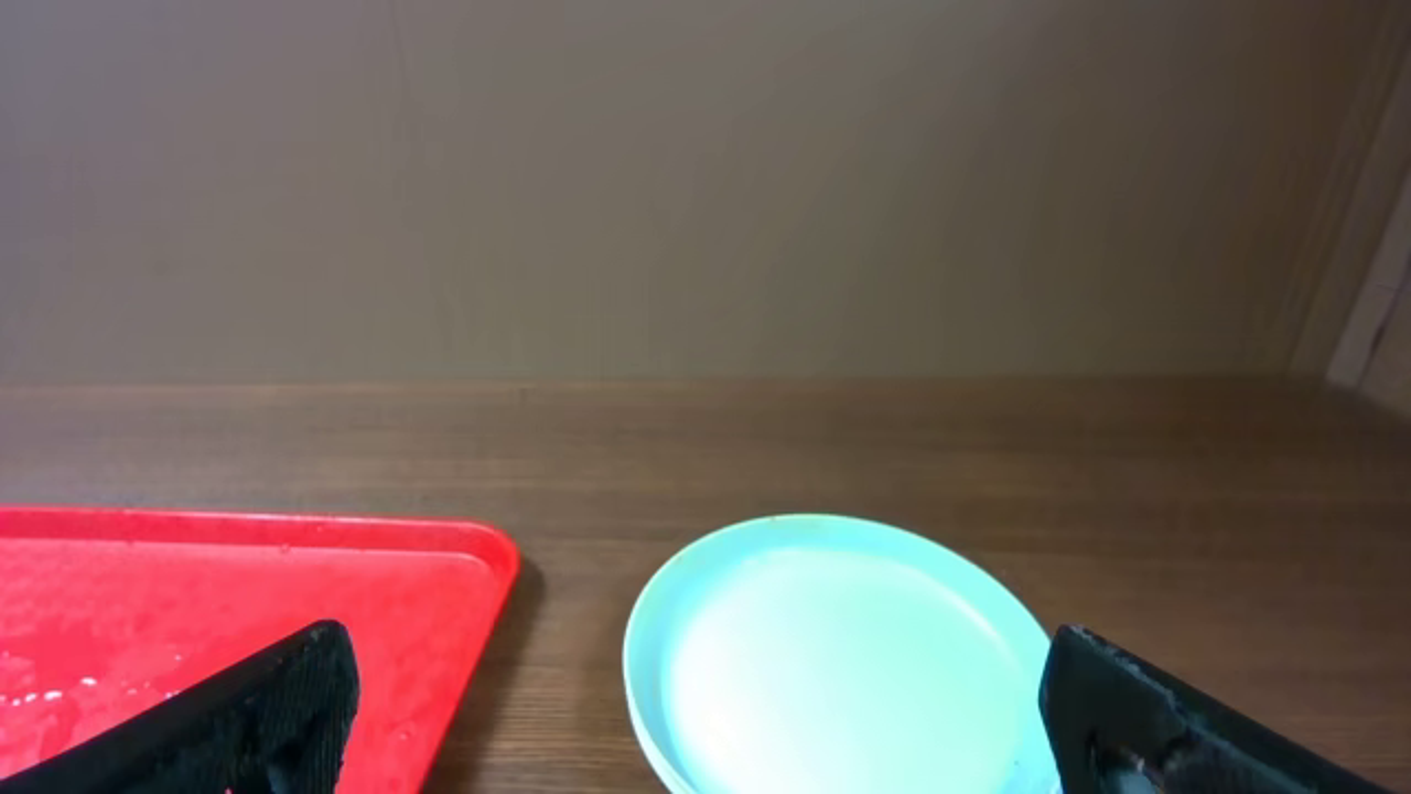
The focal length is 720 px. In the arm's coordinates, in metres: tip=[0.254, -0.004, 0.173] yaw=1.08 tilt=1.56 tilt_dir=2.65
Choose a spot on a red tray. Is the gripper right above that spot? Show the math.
Red tray: pixel (148, 594)
Going straight down, the gripper lands: below the image
Error right in the image ≈ -0.296 m
Error up in the image ≈ 0.221 m
Image right, in the arm's axes = (cos(yaw), sin(yaw)) = (cos(1.08), sin(1.08)) = (0.471, 0.882)
Image up, in the arm's axes = (-sin(yaw), cos(yaw)) = (-0.882, 0.471)
Move = error right · image right + error up · image up = -0.296 · (0.471, 0.882) + 0.221 · (-0.882, 0.471) = (-0.334, -0.157) m
New position = tip + move = (0.254, -0.004) + (-0.334, -0.157) = (-0.080, -0.161) m
Length of the move = √((-0.334)² + (-0.157)²) = 0.369 m
Lined up (within 0.02 m)? 0.369 ≥ 0.02, so no
